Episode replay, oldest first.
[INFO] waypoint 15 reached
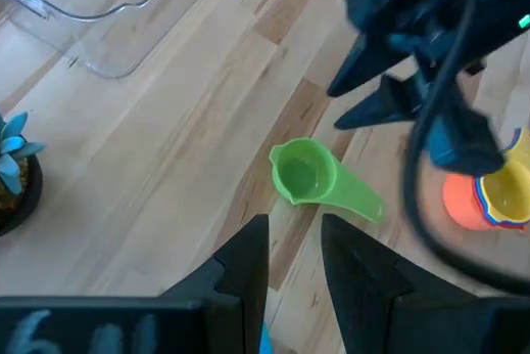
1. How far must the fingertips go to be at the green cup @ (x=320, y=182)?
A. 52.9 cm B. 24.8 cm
B
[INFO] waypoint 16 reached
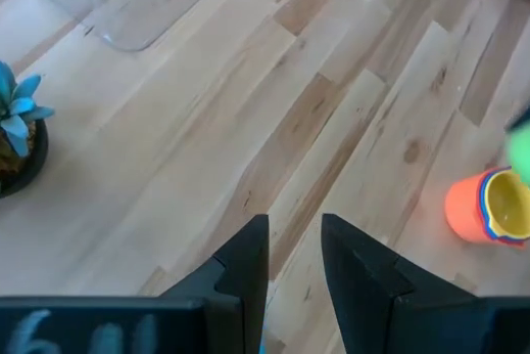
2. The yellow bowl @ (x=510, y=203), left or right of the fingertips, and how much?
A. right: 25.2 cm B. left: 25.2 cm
A
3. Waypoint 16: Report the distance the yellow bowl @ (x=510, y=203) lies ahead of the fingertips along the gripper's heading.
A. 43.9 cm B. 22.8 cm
B
